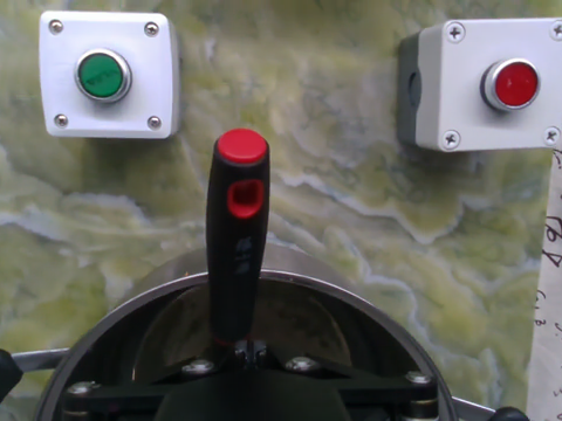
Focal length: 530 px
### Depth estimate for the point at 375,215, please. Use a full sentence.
The distance between the camera and the point at 375,215 comes out to 40.4 centimeters.

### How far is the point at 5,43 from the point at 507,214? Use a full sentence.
The direct distance between the point at 5,43 and the point at 507,214 works out to 38.3 centimeters.

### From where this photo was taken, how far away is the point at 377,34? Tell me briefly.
The camera depth at the point at 377,34 is 37.7 centimeters.

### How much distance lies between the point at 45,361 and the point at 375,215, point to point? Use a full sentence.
Between the point at 45,361 and the point at 375,215, the distance is 24.5 centimeters.

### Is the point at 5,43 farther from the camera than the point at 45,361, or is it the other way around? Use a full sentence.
Comparing the point at 45,361 and the point at 5,43, the more distant object is the point at 5,43.

